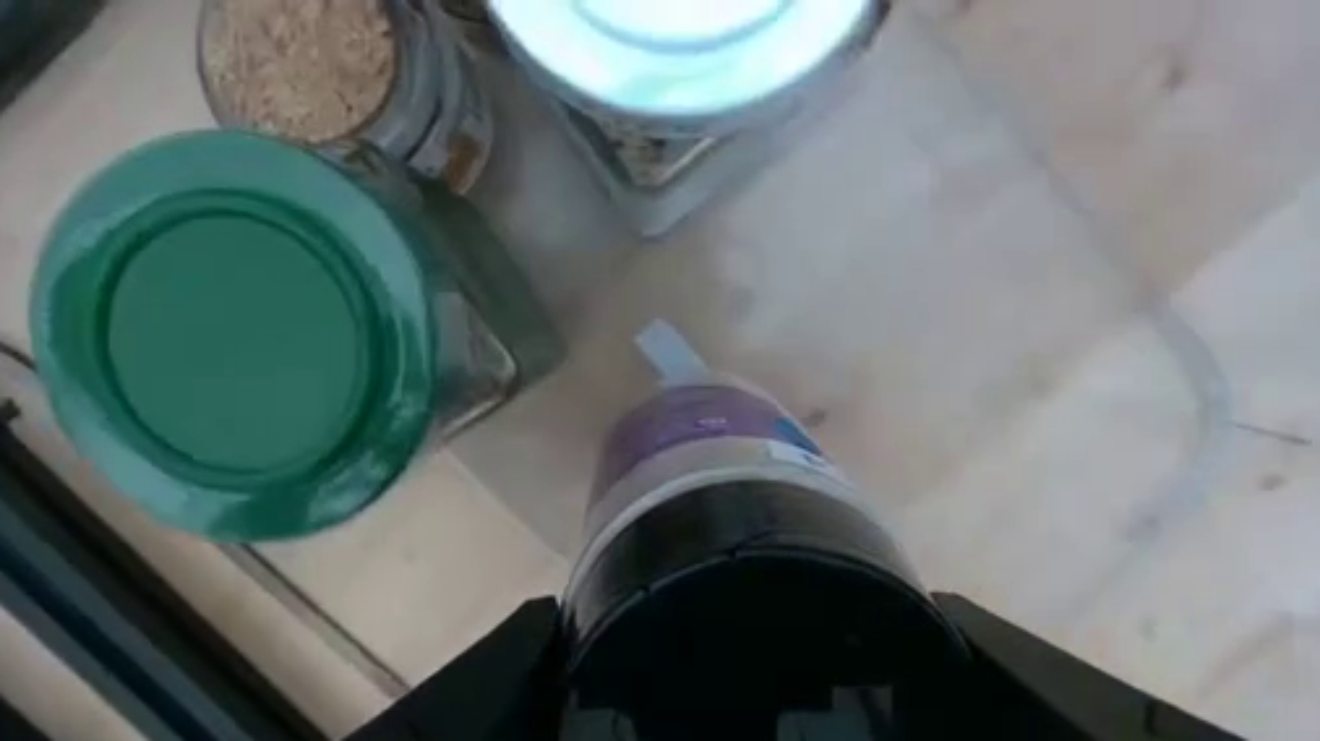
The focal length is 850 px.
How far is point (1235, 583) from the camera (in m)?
0.21
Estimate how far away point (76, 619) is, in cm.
19.1
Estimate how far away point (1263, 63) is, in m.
0.18
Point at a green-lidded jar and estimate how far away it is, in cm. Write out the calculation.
Position in the image: (290, 322)
Edges: (141, 146), (391, 484)
Size in pixels = √((391 - 141)² + (484 - 146)²) = 420 px
Physical size ≈ 4.0 cm
Depth = focal length · physical size / size in pixels = 850 · 4.0 / 420 = 8.1 cm
